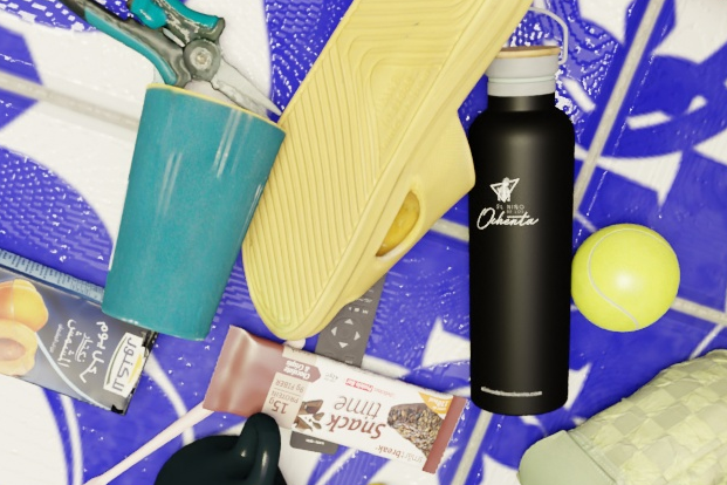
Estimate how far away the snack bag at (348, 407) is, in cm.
66.3
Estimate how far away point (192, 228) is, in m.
0.537
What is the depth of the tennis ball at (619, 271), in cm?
65.5
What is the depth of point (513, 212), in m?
0.602
